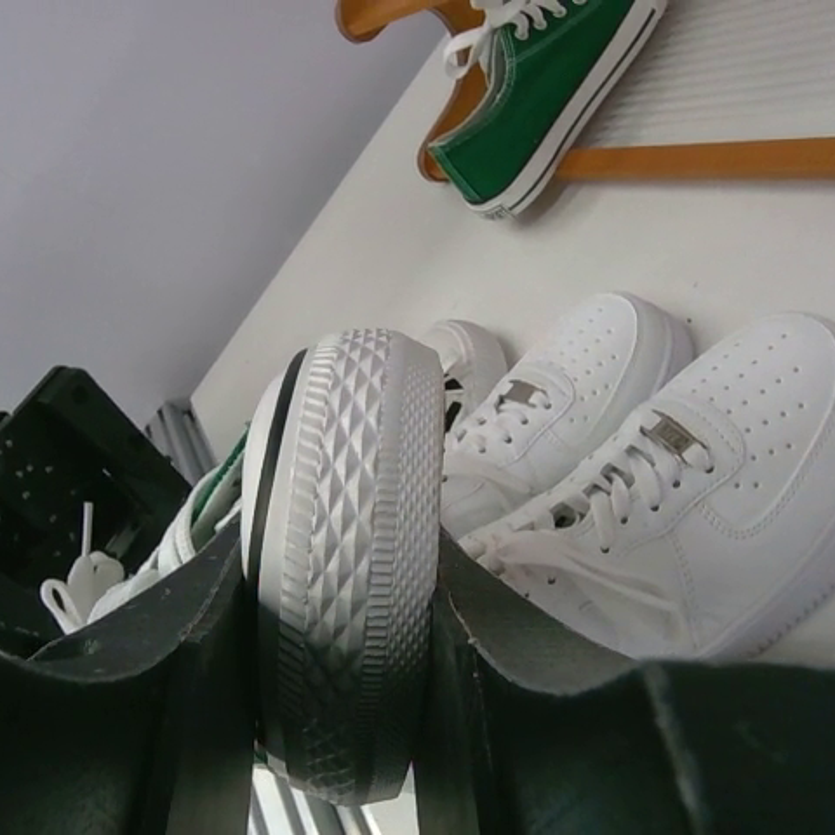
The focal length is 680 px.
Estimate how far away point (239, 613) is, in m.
0.09
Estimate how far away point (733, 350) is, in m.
0.29
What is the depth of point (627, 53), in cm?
47.9
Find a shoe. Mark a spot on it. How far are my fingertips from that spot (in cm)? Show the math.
Where the fingertips would meet: pixel (334, 515), depth ≈ 14.9 cm
Shoe: pixel (554, 56), depth ≈ 46.9 cm
Ahead = object depth - fingertip depth = 46.9 - 14.9 = 32.0 cm
Right of the fingertips ≈ 14.4 cm
Down from the fingertips ≈ -27.5 cm
Total distance = √(ahead² + right² + down²) = √(32.0² + 14.4² + (-27.5)²) = 44.6 cm
